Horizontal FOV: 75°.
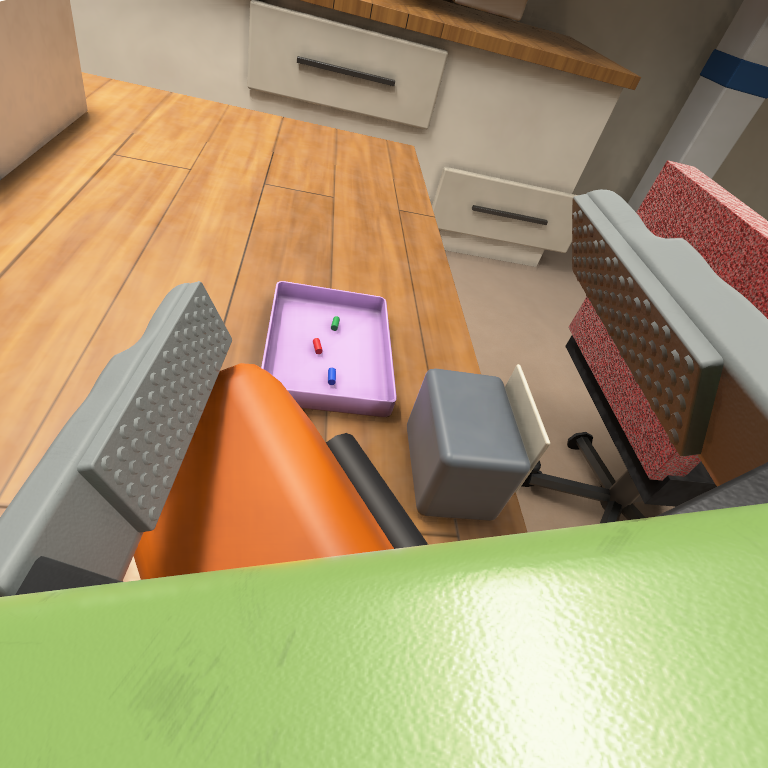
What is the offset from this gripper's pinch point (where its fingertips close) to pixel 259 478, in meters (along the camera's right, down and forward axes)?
(-0.033, 0.056, -0.012)

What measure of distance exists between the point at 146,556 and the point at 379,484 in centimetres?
8.0

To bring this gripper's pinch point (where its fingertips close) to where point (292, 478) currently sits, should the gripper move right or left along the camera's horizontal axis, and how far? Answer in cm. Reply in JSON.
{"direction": "left", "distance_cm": 2.4}

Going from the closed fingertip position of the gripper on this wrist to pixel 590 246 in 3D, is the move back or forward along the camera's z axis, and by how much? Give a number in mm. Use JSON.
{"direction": "back", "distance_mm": 25}

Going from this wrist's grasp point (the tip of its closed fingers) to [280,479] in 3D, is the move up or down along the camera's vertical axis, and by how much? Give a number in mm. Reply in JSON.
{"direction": "down", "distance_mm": 56}

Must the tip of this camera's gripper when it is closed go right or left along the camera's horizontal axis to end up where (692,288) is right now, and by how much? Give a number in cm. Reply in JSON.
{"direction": "right", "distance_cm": 5.4}

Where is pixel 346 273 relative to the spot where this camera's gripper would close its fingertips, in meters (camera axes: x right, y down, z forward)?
(-0.062, -0.151, 0.680)

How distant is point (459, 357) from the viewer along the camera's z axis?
0.72 metres

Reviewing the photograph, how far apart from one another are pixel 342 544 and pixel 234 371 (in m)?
0.07

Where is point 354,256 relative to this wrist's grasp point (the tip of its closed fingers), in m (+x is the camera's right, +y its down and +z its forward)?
(-0.052, -0.191, 0.726)

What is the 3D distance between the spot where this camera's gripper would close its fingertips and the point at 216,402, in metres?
0.06

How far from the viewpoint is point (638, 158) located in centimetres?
324.1

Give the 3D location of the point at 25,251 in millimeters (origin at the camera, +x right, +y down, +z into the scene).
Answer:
(-489, -181, 679)

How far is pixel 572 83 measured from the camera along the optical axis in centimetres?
212.8

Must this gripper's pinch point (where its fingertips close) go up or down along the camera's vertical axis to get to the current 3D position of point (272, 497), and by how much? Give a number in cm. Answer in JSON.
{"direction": "down", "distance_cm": 6.0}

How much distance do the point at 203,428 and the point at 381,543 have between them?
0.06 meters

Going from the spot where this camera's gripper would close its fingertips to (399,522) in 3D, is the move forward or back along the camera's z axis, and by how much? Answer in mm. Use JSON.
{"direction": "forward", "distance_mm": 29}

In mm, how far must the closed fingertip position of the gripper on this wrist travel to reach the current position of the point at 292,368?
496

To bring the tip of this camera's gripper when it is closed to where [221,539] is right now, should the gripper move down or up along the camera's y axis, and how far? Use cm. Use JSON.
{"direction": "down", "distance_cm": 7.0}

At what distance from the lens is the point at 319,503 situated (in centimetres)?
12.6
